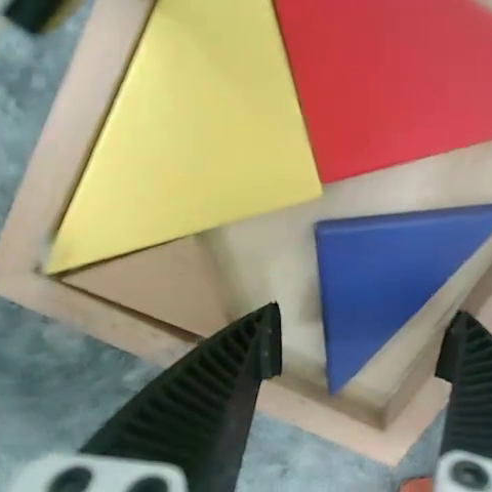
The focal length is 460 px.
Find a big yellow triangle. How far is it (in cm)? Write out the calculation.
Pixel: (195, 133)
Edges: (135, 50), (185, 236)
Span in the image = √((185 - 135)² + (236 - 50)²) = 193 px
Physical span ≈ 4.1 cm
Depth = focal length × physical span / span in the image = 460 × 4.1 / 193 = 9.8 cm
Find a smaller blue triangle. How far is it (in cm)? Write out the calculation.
Pixel: (387, 273)
Edges: (337, 219), (424, 303)
Span in the image = √((424 - 337)² + (303 - 219)²) = 121 px
Physical span ≈ 3.3 cm
Depth = focal length × physical span / span in the image = 460 × 3.3 / 121 = 12.5 cm
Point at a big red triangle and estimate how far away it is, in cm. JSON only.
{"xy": [424, 71], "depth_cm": 10.0}
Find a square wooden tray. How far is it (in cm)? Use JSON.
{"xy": [45, 196], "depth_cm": 10.6}
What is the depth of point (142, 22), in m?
0.10
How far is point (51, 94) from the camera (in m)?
0.11
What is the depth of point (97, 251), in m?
0.11
